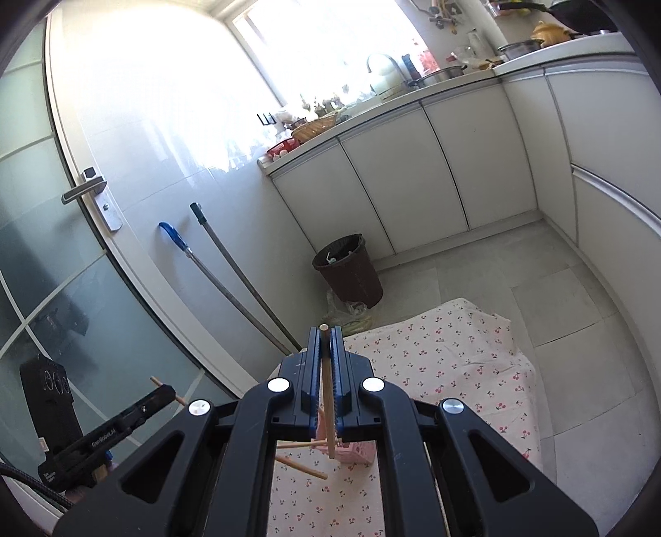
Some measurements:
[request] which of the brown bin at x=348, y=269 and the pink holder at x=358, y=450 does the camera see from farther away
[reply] The brown bin
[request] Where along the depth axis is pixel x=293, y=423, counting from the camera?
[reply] 7 centimetres
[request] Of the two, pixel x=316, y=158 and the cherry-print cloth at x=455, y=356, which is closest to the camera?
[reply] The cherry-print cloth at x=455, y=356
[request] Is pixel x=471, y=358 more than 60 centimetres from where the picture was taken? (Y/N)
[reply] N
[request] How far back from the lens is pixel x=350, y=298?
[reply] 116 centimetres
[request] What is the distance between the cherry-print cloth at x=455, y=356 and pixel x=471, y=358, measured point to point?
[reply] 4 centimetres
